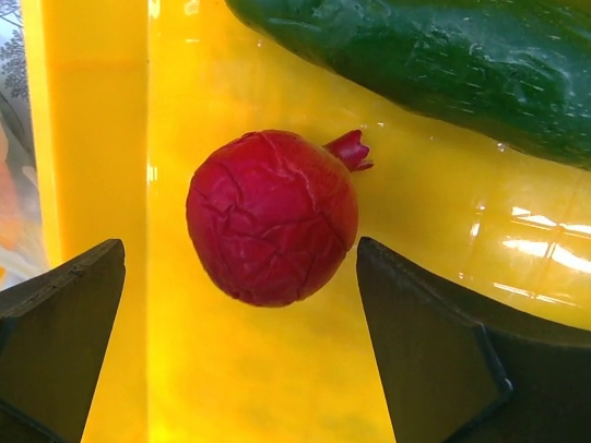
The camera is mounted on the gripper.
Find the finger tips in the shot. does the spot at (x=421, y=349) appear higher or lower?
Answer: Lower.
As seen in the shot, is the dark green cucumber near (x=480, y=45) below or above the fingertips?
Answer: Above.
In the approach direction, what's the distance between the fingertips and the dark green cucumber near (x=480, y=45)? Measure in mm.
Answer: 25 mm.
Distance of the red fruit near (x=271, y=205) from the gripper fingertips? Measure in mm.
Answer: 22 mm.
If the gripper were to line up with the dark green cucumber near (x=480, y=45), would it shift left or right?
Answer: Right.
